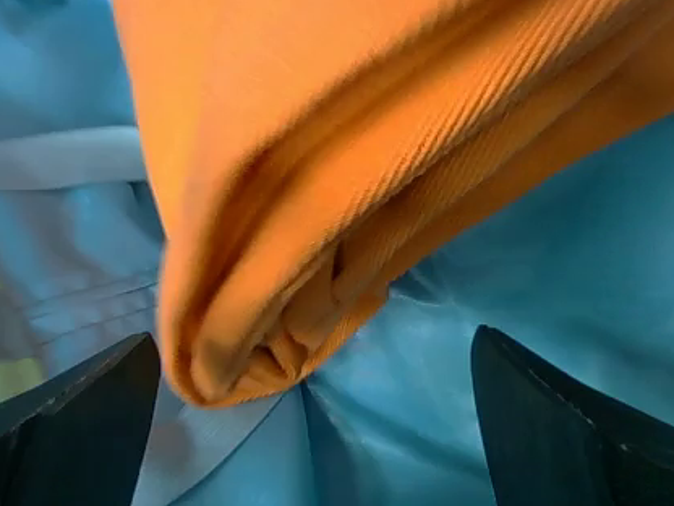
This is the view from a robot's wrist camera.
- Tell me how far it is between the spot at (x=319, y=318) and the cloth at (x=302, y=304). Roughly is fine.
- 0.01 metres
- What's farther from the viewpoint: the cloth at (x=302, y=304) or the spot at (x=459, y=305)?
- the spot at (x=459, y=305)
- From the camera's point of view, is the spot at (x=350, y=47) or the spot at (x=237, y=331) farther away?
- the spot at (x=237, y=331)
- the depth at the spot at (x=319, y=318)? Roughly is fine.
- 0.16 metres
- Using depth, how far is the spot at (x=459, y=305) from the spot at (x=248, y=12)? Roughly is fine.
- 0.10 metres
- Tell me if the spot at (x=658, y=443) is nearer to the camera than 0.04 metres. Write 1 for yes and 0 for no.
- 0
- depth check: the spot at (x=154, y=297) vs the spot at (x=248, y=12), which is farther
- the spot at (x=154, y=297)
